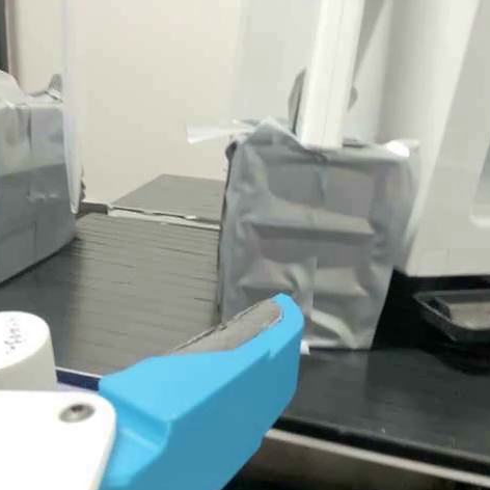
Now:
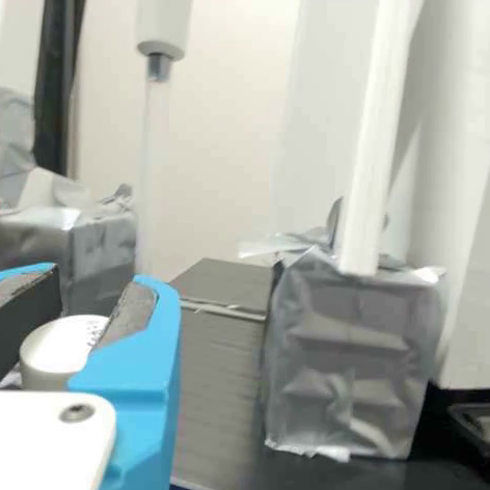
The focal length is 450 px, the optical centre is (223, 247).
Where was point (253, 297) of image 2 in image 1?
[214, 209]
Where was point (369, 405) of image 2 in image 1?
[330, 295]
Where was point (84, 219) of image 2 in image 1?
[3, 102]
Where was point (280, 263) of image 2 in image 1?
[234, 143]
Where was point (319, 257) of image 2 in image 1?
[277, 129]
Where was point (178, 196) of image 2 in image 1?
[134, 112]
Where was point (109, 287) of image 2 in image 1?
[43, 187]
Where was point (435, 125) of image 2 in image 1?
out of view
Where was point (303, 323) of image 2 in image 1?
[260, 208]
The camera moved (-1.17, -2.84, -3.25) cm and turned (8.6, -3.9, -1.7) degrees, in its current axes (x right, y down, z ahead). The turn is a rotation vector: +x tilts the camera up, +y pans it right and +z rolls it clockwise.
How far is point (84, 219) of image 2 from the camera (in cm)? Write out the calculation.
Same point in image 1: (3, 102)
Lens distortion: small
Corrected for the turn = (3, 102) rotated by (-8.6, 3.9, 1.7) degrees = (50, 171)
Shift in y = 171 − 219 = -48 px
Pixels from centre = 171 − 247 = -76 px
Depth = (focal length × move down − pixels from centre × move ahead) / shift = (450 × (-2.84) − (-76) × (-3.25)) / (-48) = (-1278 − 247) / (-48) = -1525 / (-48) = 31.8 cm
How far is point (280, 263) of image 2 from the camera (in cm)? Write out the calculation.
Same point in image 1: (234, 143)
Lens distortion: small
Corrected for the turn = (234, 143) rotated by (-8.6, 3.9, 1.7) degrees = (266, 213)
Shift in y = 213 − 263 = -50 px
Pixels from centre = 213 − 247 = -34 px
Depth = (focal length × move down − pixels from centre × move ahead) / shift = (450 × (-2.84) − (-34) × (-3.25)) / (-50) = (-1278 − 110.5) / (-50) = -1388.5 / (-50) = 27.8 cm
